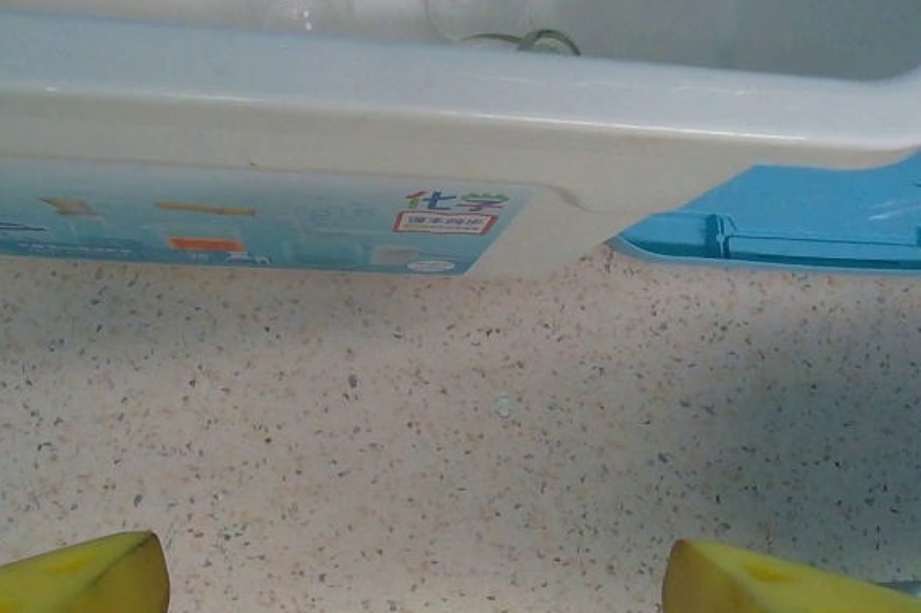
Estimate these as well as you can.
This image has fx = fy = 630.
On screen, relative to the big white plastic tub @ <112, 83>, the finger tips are lower.
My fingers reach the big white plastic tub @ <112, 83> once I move 0.045 m left, 0.065 m up and 0.032 m forward.
